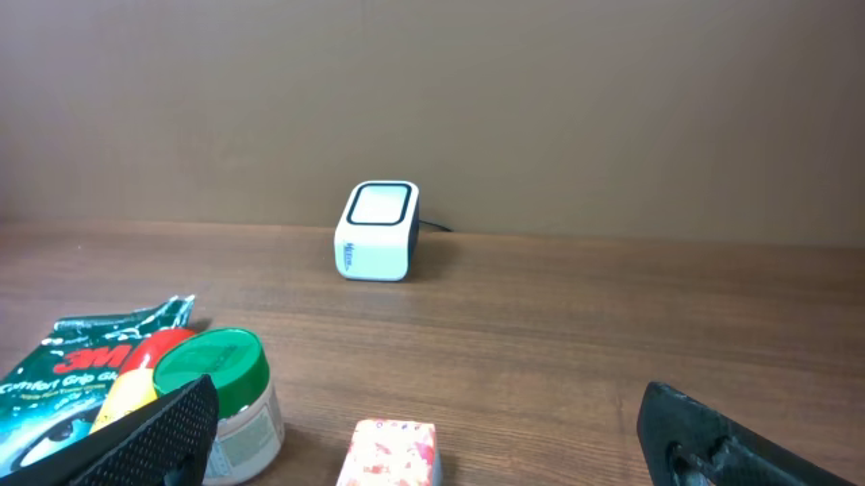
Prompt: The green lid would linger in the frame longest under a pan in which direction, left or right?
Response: left

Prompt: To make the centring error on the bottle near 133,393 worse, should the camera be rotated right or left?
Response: right

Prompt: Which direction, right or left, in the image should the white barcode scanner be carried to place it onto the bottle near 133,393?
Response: left

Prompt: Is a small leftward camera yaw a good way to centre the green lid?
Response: yes

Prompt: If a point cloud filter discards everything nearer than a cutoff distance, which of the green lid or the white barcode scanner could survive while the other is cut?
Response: the white barcode scanner

